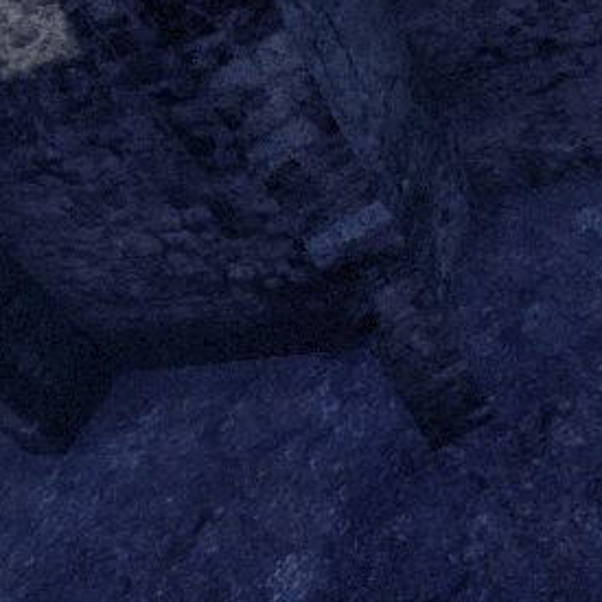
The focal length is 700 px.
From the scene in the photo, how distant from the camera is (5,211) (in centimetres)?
799

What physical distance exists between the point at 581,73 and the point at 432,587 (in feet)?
17.3

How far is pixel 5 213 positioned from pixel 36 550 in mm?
3421

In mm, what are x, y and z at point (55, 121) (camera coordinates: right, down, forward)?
(-2082, -1614, 6786)

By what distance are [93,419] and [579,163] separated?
6522 millimetres

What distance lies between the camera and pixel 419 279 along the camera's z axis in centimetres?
502

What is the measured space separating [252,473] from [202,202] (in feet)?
8.58

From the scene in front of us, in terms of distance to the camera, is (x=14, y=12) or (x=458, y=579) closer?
(x=458, y=579)

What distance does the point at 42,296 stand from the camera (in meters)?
8.82

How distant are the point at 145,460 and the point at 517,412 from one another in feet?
13.5

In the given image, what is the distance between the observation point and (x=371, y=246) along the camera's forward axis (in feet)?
15.8

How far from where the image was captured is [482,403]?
5.82 m

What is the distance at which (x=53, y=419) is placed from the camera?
8764 mm

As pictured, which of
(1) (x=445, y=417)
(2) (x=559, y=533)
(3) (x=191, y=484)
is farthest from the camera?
(3) (x=191, y=484)

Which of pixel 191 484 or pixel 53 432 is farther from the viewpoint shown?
pixel 53 432

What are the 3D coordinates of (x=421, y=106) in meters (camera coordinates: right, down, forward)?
(1.34, -2.12, 7.41)

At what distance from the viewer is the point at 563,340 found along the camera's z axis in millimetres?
6171

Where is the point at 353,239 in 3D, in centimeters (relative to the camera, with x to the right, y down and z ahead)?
(39, -42, 475)

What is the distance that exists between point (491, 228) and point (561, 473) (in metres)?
3.56

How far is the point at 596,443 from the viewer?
5.23 meters

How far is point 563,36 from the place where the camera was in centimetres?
674

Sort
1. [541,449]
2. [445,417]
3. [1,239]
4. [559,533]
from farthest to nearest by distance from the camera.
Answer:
[1,239] → [445,417] → [541,449] → [559,533]

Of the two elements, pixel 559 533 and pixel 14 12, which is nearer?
pixel 559 533
